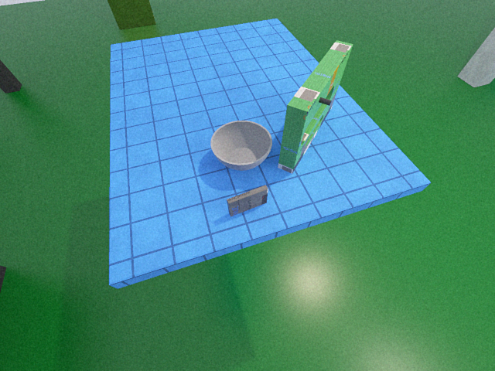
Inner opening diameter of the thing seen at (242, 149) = 10.1 cm
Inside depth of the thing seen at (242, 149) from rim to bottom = 4.5 cm
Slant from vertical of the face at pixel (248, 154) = 89 deg
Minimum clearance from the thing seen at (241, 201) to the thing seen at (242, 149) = 4.3 cm
